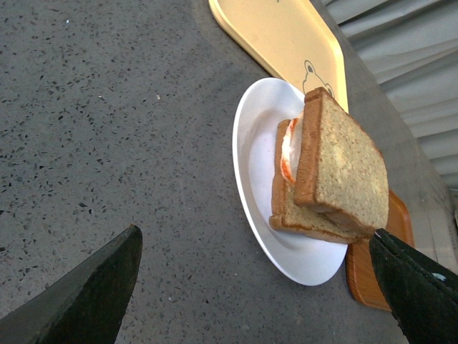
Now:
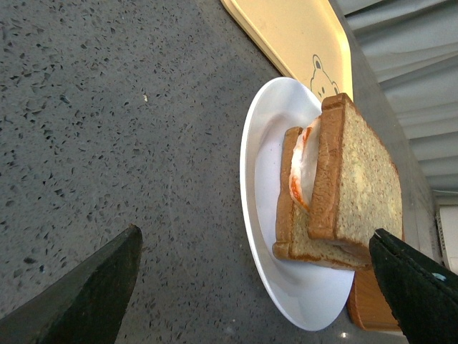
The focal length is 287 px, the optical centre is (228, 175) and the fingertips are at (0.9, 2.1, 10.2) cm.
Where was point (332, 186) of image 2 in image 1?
[312, 161]
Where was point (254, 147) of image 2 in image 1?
[246, 135]
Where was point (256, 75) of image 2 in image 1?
[250, 79]
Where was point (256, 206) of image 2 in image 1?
[250, 183]
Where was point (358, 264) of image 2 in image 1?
[347, 235]
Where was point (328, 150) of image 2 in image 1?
[309, 133]
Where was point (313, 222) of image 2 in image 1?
[298, 191]
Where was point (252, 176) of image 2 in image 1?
[245, 158]
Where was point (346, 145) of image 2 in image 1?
[324, 128]
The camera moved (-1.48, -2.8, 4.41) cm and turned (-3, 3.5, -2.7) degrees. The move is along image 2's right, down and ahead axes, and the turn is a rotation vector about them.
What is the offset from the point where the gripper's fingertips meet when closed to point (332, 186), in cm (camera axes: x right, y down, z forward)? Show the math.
In image 1: (312, 161)
Lens distortion: small
With the camera's turn undone = (312, 161) rotated by (3, -3.5, 2.7) degrees = (294, 150)
Disparity in x = 294 - 332 = -38 px
Pixels from centre = 294 - 228 = 66 px
Depth = (focal length * move right - pixels from centre * move ahead) / disparity = (287 * (-1.48) - 66 * 4.41) / (-38) = (-424.76 - 291.06) / (-38) = -715.82 / (-38) = 18.8 cm
Right of the camera = (x - centre x) * depth / focal length = (332 - 228) * 18.8 / 287 = 6.8 cm
Down from the camera = (y - centre y) * depth / focal length = (186 - 175) * 18.8 / 287 = 0.7 cm
From the fingertips = (right, down, depth) - fingertips = (6.8, 0.7, 18.8) - (0.9, 2.1, 10.2) = (5.9, -1.4, 8.6) cm
Between the fingers? no
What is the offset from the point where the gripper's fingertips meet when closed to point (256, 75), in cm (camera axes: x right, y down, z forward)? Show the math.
In image 1: (250, 79)
Lens distortion: small
With the camera's turn undone = (250, 79) rotated by (3, -3.5, 2.7) degrees = (238, 63)
Disparity in x = 238 - 256 = -18 px
Pixels from centre = 238 - 228 = 10 px
Depth = (focal length * move right - pixels from centre * move ahead) / disparity = (287 * (-1.48) - 10 * 4.41) / (-18) = (-424.76 - 44.1) / (-18) = -468.86 / (-18) = 26.0 cm
Right of the camera = (x - centre x) * depth / focal length = (256 - 228) * 26.0 / 287 = 2.5 cm
Down from the camera = (y - centre y) * depth / focal length = (75 - 175) * 26.0 / 287 = -9.1 cm
From the fingertips = (right, down, depth) - fingertips = (2.5, -9.1, 26.0) - (0.9, 2.1, 10.2) = (1.6, -11.2, 15.8) cm
Between the fingers? no
